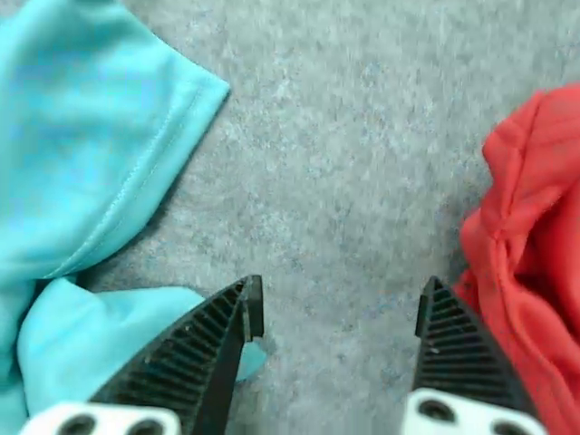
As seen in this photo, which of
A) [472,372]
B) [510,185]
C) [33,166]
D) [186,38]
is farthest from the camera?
[186,38]

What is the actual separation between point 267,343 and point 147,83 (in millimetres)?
121

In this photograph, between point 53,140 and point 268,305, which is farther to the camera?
point 268,305

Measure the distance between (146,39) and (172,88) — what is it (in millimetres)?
21

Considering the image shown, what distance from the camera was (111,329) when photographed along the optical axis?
0.153 metres

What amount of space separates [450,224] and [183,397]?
145 millimetres

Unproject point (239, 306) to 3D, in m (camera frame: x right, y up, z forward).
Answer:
(-0.012, -0.026, 0.116)

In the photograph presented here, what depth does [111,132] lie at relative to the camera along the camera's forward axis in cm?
16.3

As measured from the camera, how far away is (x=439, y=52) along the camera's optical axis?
0.184 meters

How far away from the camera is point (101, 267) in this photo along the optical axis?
0.597ft

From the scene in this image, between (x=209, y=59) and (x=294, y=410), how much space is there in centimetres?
15.9

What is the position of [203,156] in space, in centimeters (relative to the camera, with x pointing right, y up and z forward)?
(-3.4, 2.5, 18.2)

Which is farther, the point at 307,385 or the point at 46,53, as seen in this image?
the point at 307,385

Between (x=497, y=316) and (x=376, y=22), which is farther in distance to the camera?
(x=376, y=22)

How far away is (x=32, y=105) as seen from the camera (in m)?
0.148

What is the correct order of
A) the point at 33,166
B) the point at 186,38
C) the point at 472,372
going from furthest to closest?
the point at 186,38 → the point at 33,166 → the point at 472,372

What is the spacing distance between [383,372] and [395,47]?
0.144 meters

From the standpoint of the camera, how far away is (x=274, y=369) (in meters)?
0.185

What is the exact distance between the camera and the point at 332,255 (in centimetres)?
18.5

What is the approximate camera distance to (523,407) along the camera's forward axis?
0.077 m

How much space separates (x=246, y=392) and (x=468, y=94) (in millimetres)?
166

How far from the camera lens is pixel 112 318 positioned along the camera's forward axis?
0.511ft

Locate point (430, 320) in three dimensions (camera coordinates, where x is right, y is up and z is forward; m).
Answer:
(0.038, -0.027, 0.106)
